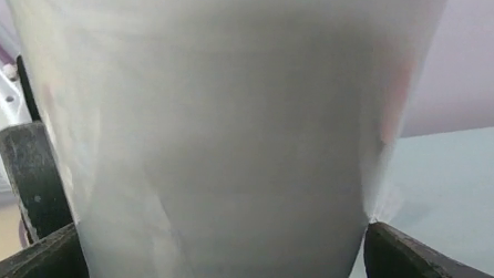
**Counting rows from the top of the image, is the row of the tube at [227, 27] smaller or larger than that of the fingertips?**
smaller

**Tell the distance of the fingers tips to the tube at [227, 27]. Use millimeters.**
95 millimeters

